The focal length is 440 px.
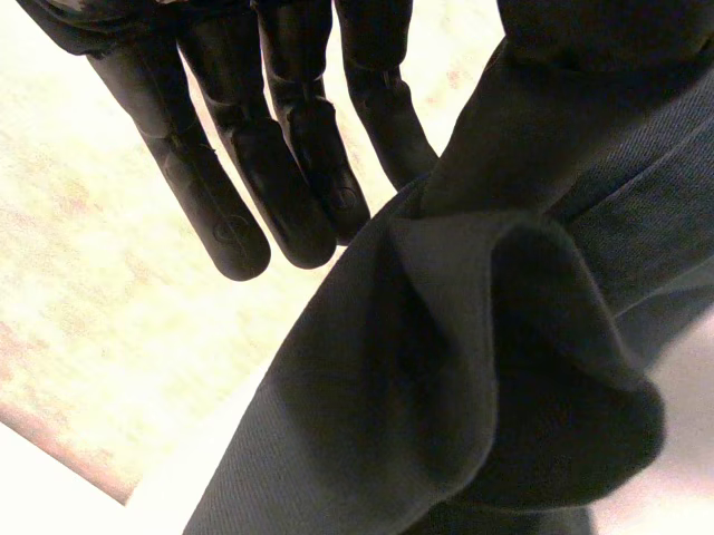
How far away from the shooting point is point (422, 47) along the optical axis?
0.825 meters

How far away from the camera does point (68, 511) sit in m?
0.621

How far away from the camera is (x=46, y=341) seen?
667 millimetres

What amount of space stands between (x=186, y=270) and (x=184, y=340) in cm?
12.0

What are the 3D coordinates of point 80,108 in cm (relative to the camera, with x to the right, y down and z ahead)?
(-41.1, -24.1, 64.3)

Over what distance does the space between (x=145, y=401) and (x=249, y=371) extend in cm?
17.5

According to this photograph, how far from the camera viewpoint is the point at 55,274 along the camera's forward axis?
659mm

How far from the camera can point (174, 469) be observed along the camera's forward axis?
703 millimetres

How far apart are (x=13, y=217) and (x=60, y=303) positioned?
14.0 cm

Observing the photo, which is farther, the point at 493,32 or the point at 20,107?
the point at 493,32

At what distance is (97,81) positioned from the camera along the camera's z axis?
2.127ft

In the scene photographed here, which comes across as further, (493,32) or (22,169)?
(493,32)

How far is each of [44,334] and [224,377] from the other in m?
0.283

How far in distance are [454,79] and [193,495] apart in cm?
84.5

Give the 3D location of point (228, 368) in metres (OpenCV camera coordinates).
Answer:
(-0.229, 0.172, 0.772)

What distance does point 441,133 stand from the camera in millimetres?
863

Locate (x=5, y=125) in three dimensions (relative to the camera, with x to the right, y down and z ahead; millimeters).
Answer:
(-499, -207, 614)

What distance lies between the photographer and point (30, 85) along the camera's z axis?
0.618 meters

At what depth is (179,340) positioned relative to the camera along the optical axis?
73.6cm

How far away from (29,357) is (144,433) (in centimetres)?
21.3
